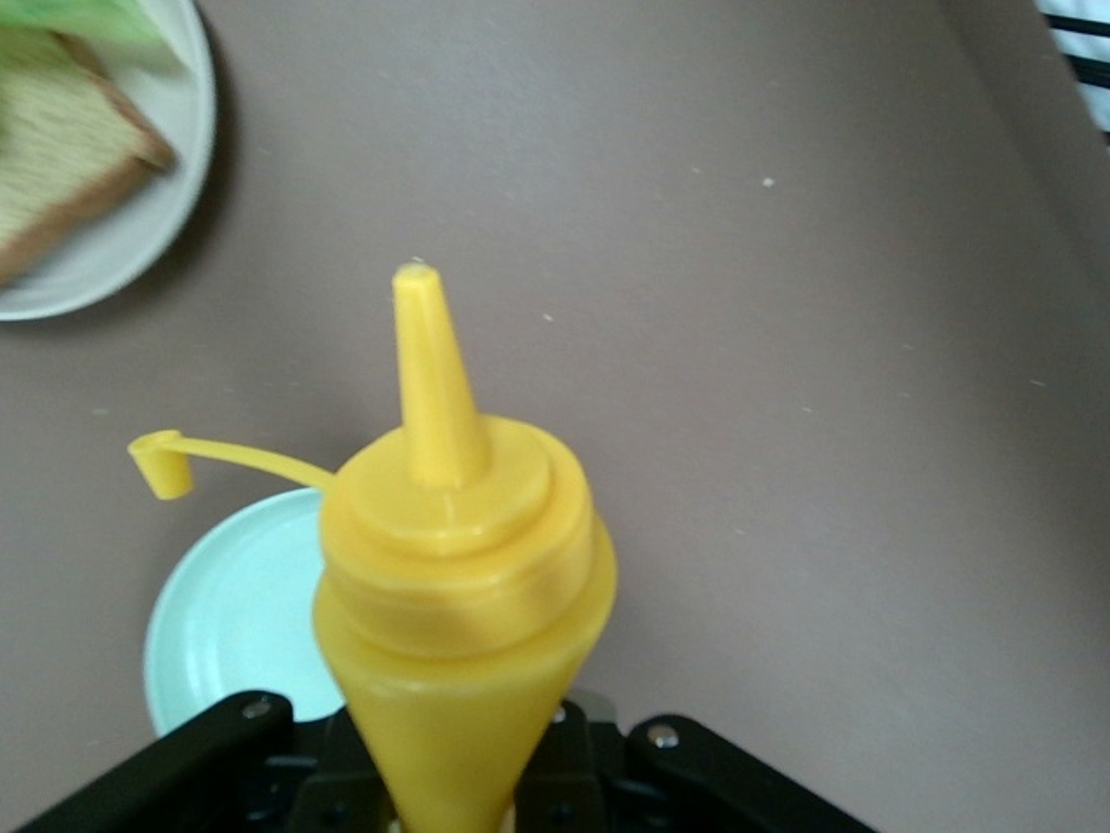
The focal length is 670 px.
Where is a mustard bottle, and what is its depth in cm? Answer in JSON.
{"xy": [469, 589], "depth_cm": 9.6}
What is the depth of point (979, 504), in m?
0.350
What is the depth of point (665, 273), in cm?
33.0
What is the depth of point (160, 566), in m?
0.345
